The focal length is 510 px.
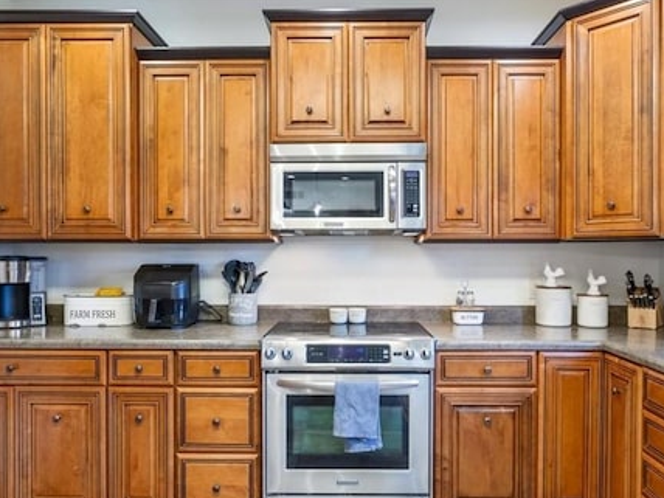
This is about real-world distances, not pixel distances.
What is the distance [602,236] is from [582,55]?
915 millimetres

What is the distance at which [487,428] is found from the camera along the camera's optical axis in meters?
2.38

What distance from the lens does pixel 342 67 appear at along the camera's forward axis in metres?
2.69

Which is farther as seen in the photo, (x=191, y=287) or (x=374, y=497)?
(x=191, y=287)

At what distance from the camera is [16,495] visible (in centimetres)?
242

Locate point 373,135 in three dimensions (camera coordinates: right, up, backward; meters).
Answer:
(0.21, 0.58, -2.68)

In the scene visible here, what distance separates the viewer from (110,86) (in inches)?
108

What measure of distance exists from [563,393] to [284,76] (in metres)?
2.08

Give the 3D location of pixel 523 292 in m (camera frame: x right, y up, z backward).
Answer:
(1.15, -0.26, -3.04)

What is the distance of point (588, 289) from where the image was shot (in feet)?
9.64

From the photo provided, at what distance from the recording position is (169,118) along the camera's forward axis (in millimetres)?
2816

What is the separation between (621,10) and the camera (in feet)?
8.07

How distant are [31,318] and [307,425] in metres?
1.66

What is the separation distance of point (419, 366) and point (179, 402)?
1.14 meters

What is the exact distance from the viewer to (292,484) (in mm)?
2354

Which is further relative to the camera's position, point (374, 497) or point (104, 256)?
point (104, 256)

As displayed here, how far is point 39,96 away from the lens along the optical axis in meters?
2.75

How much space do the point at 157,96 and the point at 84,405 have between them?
1.62 m

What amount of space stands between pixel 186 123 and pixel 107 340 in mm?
1198

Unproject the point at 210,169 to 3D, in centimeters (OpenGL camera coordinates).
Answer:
(-65, 42, -280)

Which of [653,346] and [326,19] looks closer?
[653,346]
